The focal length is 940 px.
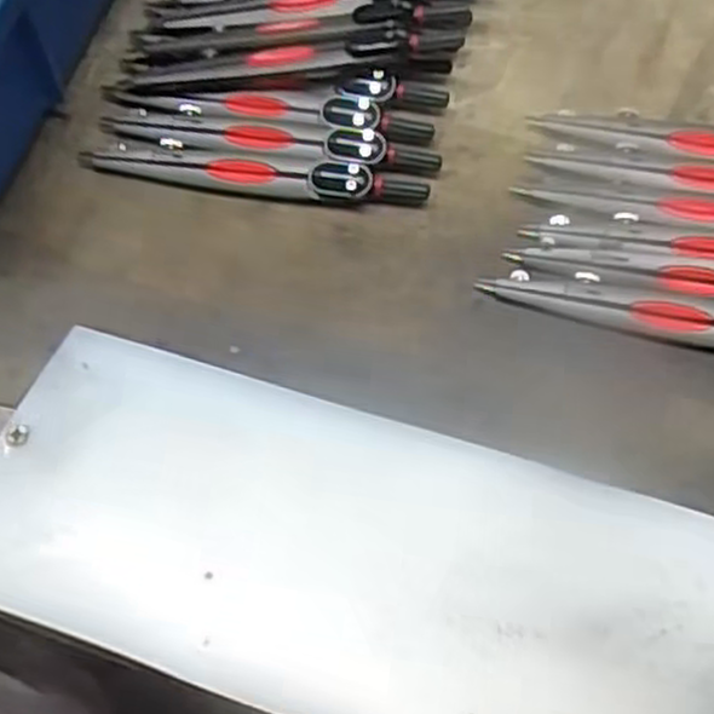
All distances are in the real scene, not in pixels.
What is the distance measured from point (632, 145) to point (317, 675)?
218 millimetres

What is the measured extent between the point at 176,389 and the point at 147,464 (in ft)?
0.090

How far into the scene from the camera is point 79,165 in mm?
361

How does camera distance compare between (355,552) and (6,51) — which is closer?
(355,552)

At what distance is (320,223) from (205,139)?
0.185ft

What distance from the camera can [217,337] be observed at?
1.068 feet

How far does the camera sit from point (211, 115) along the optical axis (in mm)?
363

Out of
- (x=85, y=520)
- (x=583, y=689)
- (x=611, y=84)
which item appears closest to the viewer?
(x=583, y=689)

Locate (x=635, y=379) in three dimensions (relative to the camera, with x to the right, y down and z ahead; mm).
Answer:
(91, 7, 308)

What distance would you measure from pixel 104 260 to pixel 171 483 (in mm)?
94

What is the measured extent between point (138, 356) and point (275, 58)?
0.128 metres

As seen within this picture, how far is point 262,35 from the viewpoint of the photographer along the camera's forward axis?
1.198 feet

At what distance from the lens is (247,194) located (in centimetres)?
35.0

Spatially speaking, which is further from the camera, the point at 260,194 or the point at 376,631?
the point at 260,194

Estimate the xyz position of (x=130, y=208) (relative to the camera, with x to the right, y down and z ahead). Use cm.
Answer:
(-8.5, -5.5, 35.1)

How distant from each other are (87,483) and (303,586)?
2.97 inches

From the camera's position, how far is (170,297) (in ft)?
1.094

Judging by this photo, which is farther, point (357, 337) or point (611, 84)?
point (611, 84)

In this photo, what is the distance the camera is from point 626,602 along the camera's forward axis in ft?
0.886

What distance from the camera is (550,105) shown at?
14.45 inches

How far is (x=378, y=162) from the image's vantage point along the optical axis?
34.5 centimetres

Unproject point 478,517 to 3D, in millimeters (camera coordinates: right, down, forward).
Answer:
(36, 48, 283)

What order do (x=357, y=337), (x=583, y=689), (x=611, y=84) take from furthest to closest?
(x=611, y=84)
(x=357, y=337)
(x=583, y=689)
